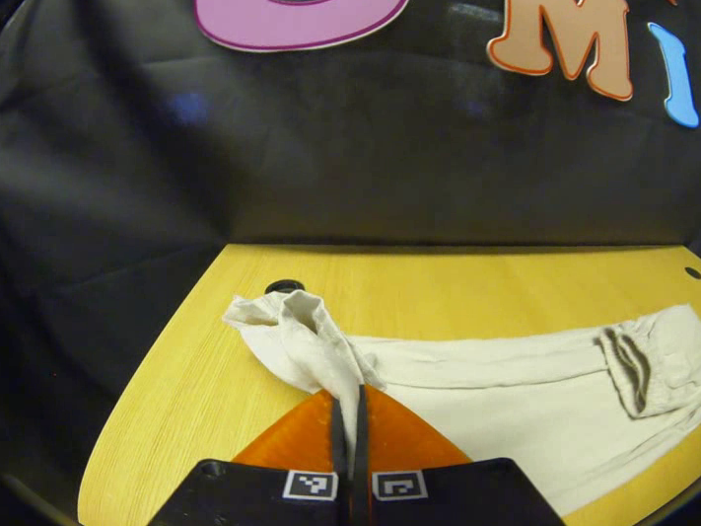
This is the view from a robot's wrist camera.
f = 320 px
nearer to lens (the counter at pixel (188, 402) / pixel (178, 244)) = the counter at pixel (188, 402)
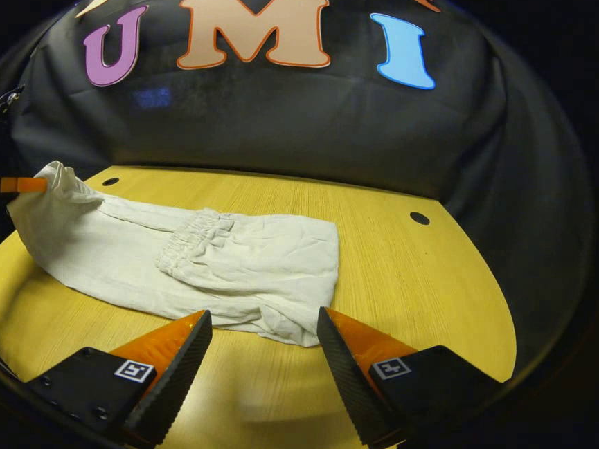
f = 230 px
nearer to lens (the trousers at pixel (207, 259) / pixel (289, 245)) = the trousers at pixel (207, 259)
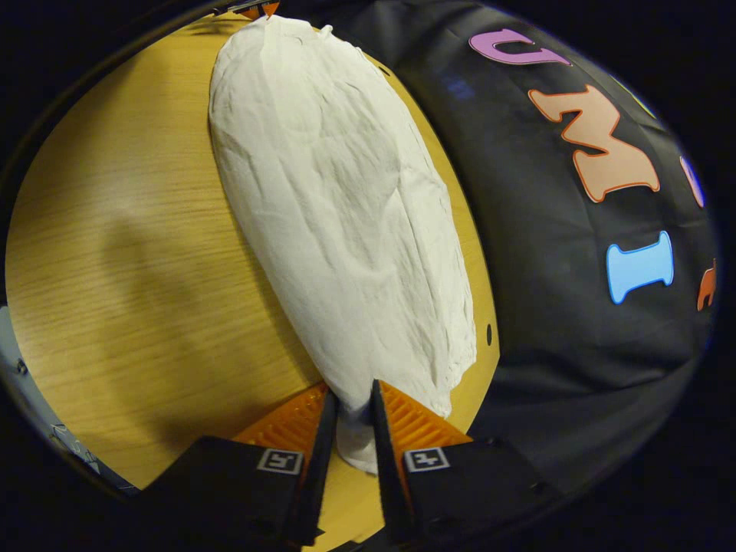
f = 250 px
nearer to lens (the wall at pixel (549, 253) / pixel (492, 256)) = the wall at pixel (549, 253)
